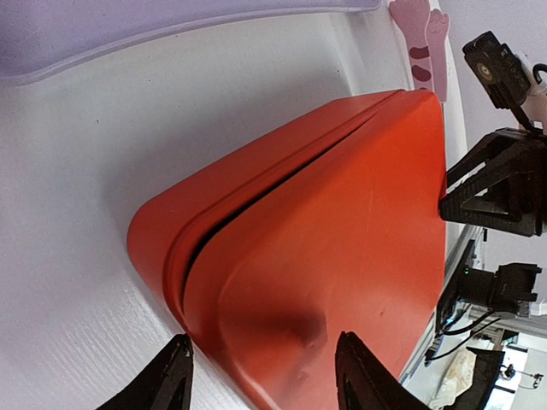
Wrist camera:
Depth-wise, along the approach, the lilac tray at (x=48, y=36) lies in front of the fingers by 4 centimetres.
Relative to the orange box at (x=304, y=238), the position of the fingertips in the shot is lower.
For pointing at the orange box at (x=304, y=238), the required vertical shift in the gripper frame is up.
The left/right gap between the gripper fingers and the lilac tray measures 9 centimetres to the left.
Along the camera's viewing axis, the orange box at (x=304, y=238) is 9 centimetres out.
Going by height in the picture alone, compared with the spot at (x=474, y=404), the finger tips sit higher.
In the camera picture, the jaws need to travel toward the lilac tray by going up.
